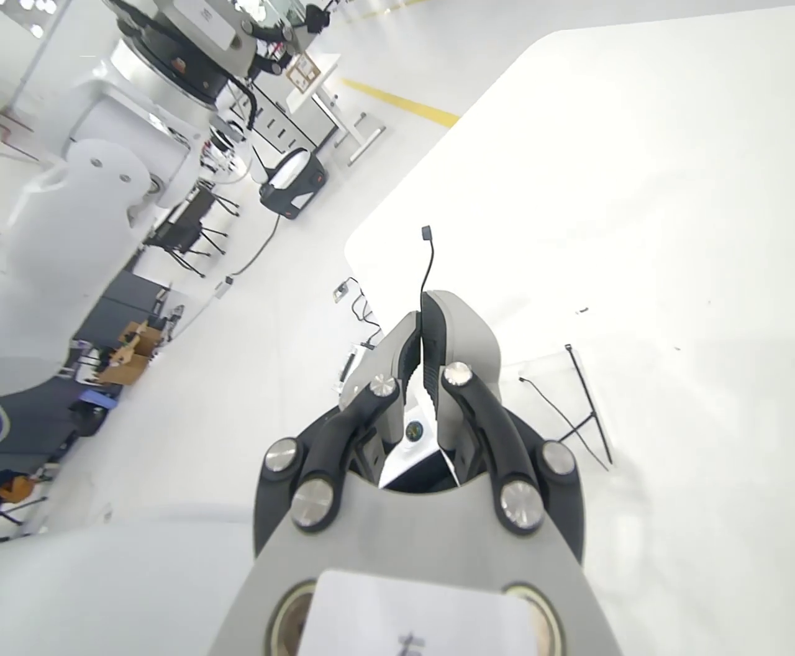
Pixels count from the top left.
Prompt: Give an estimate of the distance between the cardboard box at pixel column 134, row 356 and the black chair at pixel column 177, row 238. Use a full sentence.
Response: A straight line from the cardboard box at pixel column 134, row 356 to the black chair at pixel column 177, row 238 would be 1636 mm long.

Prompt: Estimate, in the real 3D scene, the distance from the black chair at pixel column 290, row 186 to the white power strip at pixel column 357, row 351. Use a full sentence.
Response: distance from the black chair at pixel column 290, row 186 to the white power strip at pixel column 357, row 351 is roughly 2026 mm

